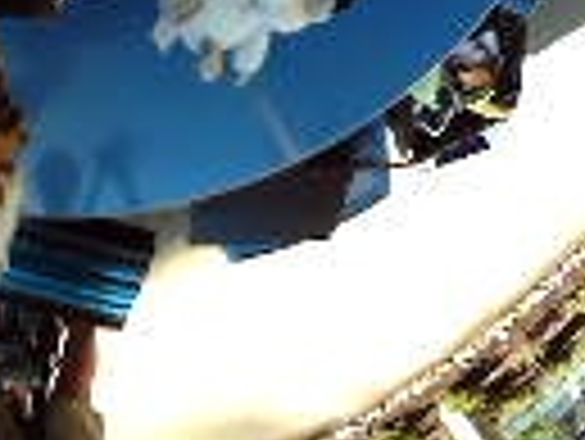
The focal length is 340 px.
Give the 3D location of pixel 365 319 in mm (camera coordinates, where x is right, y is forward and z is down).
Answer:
(483, 2394, 703)

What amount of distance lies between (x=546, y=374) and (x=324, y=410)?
4.324 meters

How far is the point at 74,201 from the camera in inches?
12.40

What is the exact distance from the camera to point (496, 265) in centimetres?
286.4

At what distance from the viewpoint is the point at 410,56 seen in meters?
0.314

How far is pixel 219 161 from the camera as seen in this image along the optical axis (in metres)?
0.332

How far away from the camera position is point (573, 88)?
1786mm

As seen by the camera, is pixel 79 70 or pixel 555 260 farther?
pixel 555 260

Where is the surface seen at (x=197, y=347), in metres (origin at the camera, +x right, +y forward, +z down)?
(-0.508, 1.854, 0.693)

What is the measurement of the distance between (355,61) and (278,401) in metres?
2.911

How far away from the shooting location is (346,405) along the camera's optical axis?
354.9cm

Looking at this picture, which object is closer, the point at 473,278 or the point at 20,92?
the point at 20,92

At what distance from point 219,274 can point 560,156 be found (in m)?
2.596

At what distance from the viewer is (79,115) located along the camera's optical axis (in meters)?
0.260

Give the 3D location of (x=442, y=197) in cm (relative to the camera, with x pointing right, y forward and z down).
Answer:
(85.9, 189.0, -10.0)

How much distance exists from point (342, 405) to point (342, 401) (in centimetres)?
16.6

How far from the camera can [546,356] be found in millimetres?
4986

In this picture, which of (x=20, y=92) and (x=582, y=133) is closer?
(x=20, y=92)

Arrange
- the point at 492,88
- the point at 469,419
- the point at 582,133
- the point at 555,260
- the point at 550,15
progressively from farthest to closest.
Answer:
the point at 469,419, the point at 555,260, the point at 582,133, the point at 550,15, the point at 492,88

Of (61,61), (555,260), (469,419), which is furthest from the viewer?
(469,419)

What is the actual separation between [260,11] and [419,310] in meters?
2.858

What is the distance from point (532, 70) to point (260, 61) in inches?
79.80

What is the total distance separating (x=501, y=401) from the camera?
5.000 meters
